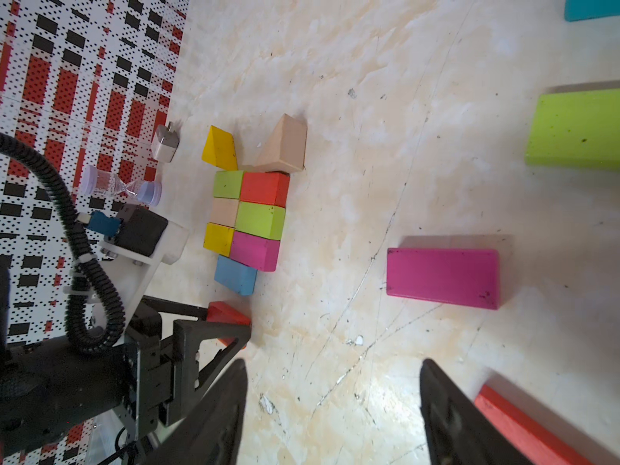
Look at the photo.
Which horizontal and vertical shift centers the end effector on the magenta block at (436, 275)? Reply in plain English.
Answer:
It needs 0.060 m right and 0.000 m up.
What left-right shift would put the TCP in line with the blue brick at (235, 275)? Reply in plain English.
Answer:
Just about 0.100 m left.
